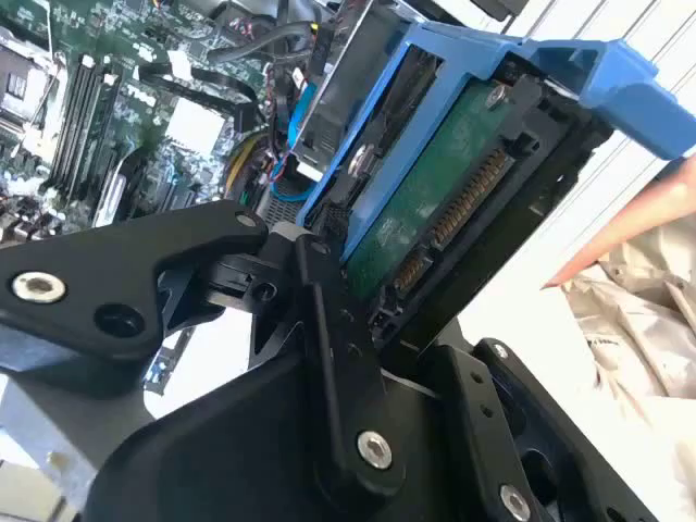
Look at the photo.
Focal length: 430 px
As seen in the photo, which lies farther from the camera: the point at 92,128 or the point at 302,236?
point at 92,128
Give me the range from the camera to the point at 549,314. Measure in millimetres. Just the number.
619
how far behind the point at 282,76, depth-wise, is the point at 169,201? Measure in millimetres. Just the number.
157
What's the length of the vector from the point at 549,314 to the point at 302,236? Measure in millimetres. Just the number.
594
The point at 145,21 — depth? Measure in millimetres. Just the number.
368
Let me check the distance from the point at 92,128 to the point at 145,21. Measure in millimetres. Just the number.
108
